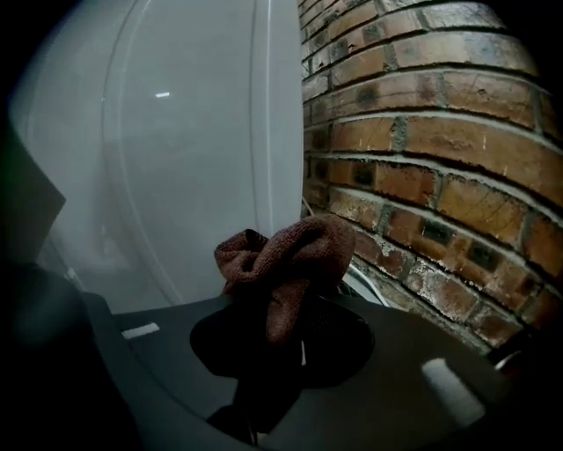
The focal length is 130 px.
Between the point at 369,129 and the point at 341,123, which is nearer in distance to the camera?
the point at 369,129

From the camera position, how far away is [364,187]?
188mm

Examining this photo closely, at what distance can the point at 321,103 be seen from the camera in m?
0.205

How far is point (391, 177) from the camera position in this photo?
14.8 centimetres

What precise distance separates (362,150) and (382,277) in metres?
0.211

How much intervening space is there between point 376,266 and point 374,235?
0.055m

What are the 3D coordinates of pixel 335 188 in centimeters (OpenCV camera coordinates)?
(10.0, -6.3, 24.2)

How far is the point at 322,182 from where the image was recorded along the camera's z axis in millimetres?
268

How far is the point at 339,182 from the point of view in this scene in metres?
0.229

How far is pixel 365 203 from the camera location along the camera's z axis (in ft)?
0.635

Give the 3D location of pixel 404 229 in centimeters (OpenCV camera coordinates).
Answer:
(16.5, 1.1, 14.5)

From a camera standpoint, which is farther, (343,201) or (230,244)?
(343,201)

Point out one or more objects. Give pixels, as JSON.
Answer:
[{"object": "brown cloth", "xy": [286, 255]}, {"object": "water dispenser", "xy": [193, 150]}, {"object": "red brick wall", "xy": [423, 141]}]

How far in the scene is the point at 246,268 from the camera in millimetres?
88

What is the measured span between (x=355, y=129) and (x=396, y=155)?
7.9cm

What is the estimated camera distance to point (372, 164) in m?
0.166

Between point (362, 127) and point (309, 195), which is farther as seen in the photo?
point (309, 195)

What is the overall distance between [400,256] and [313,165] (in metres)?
0.239
